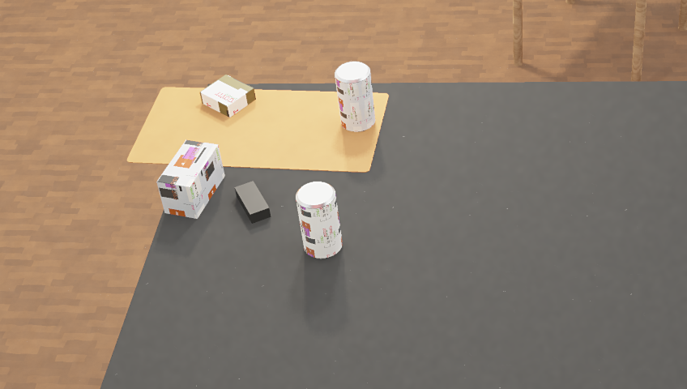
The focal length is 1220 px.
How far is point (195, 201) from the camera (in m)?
2.157
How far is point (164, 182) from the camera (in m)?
2.142
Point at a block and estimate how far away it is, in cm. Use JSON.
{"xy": [252, 202], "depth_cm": 216.0}
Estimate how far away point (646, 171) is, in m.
2.149
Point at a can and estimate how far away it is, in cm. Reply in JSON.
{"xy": [355, 96], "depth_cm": 225.5}
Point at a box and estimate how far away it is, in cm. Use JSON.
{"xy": [190, 179], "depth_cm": 214.1}
